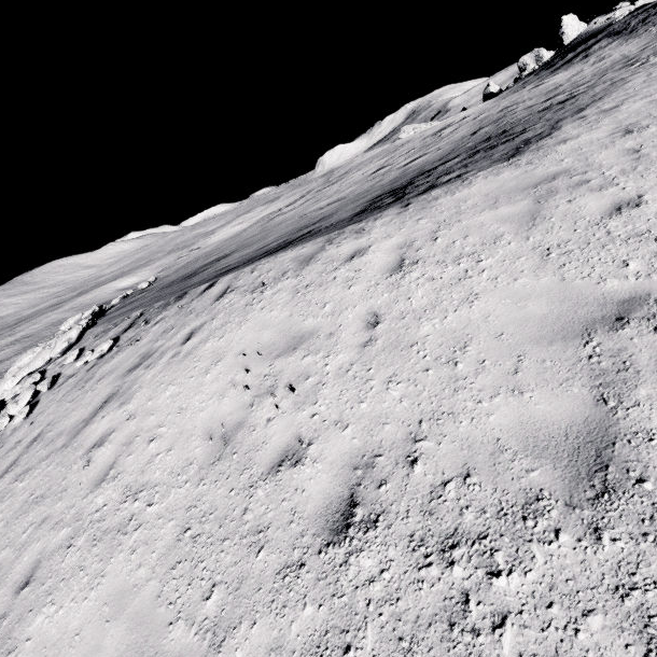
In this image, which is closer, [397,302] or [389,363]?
[389,363]

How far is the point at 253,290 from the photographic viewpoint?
749cm

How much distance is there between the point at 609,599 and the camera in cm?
222

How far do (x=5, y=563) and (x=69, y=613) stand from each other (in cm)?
217

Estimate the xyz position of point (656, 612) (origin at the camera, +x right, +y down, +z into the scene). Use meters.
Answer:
(1.99, 1.72, 2.10)

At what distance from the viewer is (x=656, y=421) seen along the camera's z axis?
9.39 feet

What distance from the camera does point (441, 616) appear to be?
8.16 feet

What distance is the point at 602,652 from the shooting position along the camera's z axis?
2074 mm

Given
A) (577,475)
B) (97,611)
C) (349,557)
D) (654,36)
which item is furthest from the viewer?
(654,36)

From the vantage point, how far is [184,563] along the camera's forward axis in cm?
365

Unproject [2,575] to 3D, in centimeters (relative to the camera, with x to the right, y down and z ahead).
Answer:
(-464, 352, 478)

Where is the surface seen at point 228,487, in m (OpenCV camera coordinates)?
(-1.22, 1.95, 4.17)

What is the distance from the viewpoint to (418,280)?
565 cm

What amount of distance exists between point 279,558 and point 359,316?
3.47 m

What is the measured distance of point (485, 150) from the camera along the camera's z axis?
11.2m

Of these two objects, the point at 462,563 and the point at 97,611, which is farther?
the point at 97,611

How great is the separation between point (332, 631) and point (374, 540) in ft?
2.39

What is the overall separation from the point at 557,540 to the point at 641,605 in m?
0.50

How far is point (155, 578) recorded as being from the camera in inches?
144

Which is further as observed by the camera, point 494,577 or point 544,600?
point 494,577

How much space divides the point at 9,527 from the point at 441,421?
717 cm

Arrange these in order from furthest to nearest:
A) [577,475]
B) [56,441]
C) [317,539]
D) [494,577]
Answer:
[56,441] → [317,539] → [577,475] → [494,577]

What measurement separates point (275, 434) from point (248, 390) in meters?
0.92
